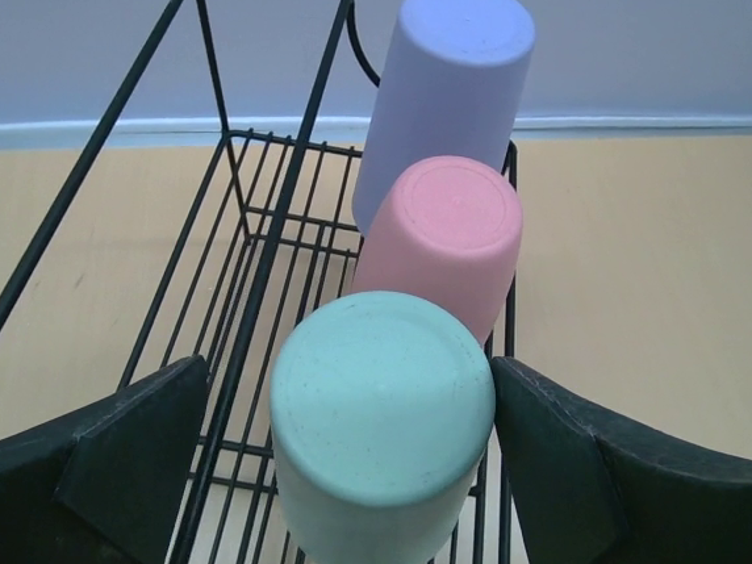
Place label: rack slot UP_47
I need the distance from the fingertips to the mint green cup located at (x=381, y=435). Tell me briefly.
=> Distance is 29 millimeters.
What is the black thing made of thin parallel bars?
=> A wire rack
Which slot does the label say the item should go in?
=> The label says it should go in rack slot UP_47.
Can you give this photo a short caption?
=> Pastel cups on a wire rack
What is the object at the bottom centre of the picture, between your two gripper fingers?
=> It is an upside-down mint green cup.
